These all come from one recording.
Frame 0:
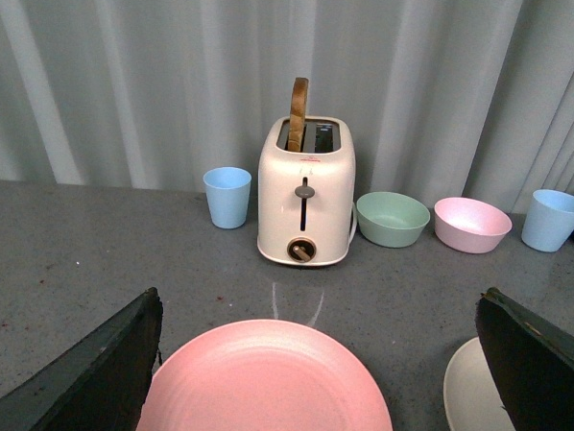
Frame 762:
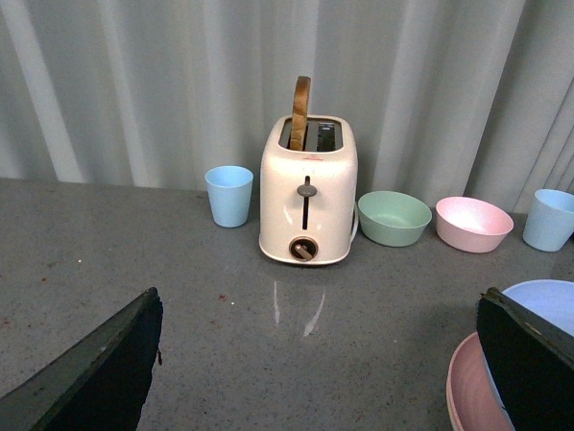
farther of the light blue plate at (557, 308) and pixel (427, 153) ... pixel (427, 153)
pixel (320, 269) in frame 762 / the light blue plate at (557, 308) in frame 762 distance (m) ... 0.29
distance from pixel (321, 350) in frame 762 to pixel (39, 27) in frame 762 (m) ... 0.67
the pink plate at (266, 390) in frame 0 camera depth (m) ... 0.39
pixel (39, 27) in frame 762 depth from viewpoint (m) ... 0.62
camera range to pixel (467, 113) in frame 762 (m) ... 0.62
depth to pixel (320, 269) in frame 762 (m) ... 0.56
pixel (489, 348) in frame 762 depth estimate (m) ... 0.09
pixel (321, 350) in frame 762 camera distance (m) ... 0.43
